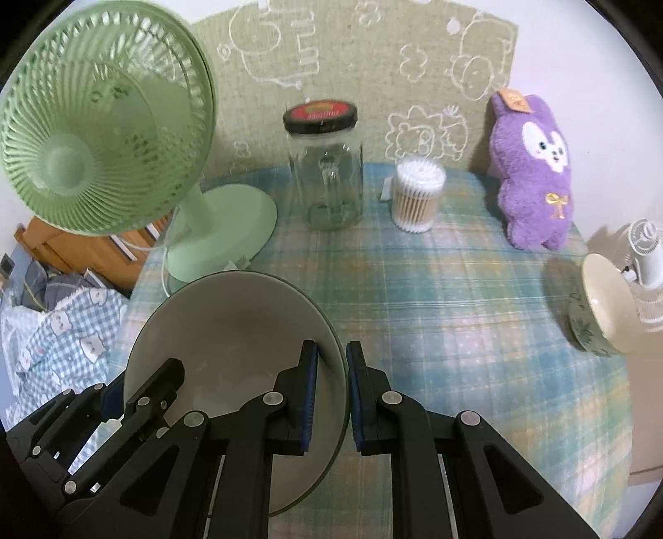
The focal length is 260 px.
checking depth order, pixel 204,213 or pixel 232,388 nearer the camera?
Pixel 204,213 and pixel 232,388 differ in depth, and the closer of them is pixel 232,388.
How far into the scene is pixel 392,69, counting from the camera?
From the viewpoint of this photo, pixel 392,69 is 0.227m away.
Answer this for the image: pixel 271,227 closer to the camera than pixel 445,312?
no
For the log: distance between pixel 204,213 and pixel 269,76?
In the real scene, pixel 204,213 and pixel 269,76 are separated by 0.200m, point to point.
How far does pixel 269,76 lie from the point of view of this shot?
The depth at pixel 269,76 is 0.242m.
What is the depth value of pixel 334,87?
Pixel 334,87 sits 0.258m from the camera.
